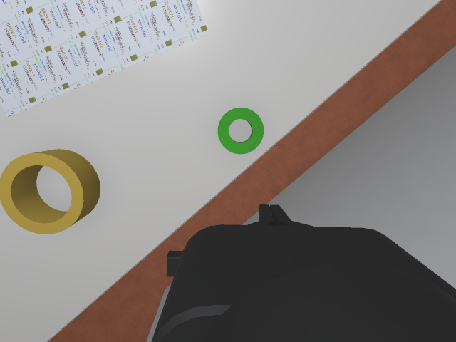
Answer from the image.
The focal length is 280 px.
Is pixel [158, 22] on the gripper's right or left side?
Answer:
left
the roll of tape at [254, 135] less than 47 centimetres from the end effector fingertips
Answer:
Yes.
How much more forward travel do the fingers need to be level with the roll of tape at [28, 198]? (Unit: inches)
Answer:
8.0
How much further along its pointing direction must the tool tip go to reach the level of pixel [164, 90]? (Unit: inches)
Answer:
9.0
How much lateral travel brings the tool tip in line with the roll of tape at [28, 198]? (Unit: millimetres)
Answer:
left by 298
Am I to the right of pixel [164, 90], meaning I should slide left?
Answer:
Yes.
